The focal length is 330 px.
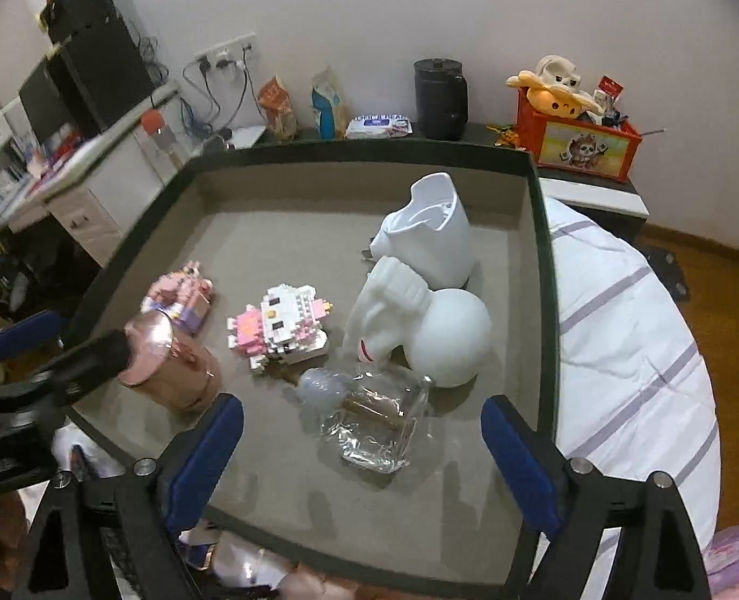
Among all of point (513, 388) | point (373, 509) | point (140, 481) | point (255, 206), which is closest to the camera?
point (140, 481)

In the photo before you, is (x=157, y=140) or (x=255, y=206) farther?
(x=157, y=140)

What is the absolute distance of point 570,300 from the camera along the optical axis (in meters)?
0.18

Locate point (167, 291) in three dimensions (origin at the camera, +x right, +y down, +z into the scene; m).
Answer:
(-0.139, -0.007, 0.198)

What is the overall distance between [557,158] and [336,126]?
0.62 metres

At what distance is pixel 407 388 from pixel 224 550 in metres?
0.12

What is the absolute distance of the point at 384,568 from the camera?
0.12m

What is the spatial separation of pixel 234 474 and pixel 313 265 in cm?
14.3

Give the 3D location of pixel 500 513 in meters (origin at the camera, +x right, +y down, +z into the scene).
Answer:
(0.063, 0.100, 0.124)

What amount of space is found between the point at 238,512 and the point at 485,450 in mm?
132

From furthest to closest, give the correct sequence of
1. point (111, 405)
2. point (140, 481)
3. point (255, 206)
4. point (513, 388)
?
point (255, 206)
point (111, 405)
point (513, 388)
point (140, 481)

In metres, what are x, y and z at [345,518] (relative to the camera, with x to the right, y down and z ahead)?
(-0.011, 0.105, 0.134)

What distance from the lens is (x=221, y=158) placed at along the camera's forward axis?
0.806ft

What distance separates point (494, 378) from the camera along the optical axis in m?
0.16

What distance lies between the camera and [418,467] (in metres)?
0.14

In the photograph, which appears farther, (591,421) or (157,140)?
(157,140)

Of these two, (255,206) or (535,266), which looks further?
(255,206)

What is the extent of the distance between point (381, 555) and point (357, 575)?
53 mm

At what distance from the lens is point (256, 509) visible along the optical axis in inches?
5.48

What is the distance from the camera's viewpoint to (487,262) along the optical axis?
206 mm

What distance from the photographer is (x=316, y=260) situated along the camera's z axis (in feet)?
0.74

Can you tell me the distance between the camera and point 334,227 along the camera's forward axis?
243 mm

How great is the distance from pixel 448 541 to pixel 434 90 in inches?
35.54
